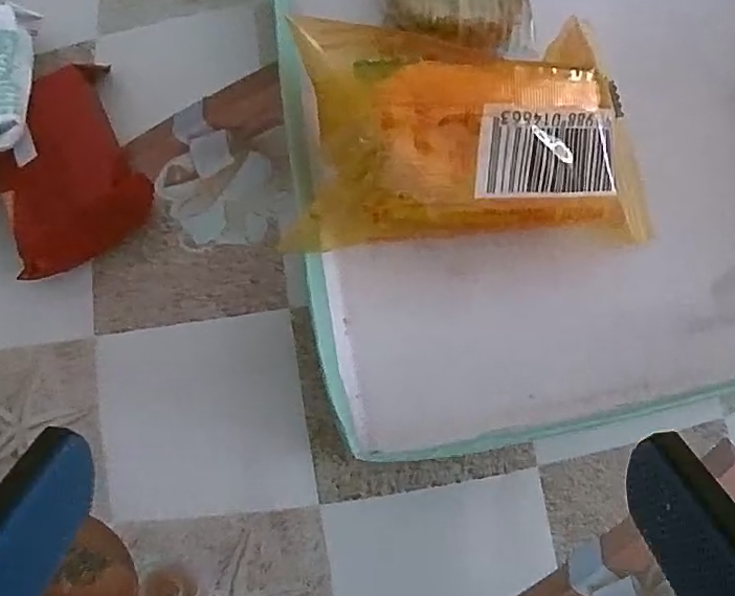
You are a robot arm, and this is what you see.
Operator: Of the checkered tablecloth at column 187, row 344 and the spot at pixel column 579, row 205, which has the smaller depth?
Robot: spot at pixel column 579, row 205
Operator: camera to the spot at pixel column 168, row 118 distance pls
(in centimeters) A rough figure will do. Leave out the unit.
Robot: 22
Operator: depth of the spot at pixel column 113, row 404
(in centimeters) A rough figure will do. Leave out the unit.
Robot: 19
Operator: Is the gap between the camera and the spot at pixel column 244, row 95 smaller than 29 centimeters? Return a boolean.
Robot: True
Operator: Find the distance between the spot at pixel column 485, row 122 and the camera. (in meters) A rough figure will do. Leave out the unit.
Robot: 0.15
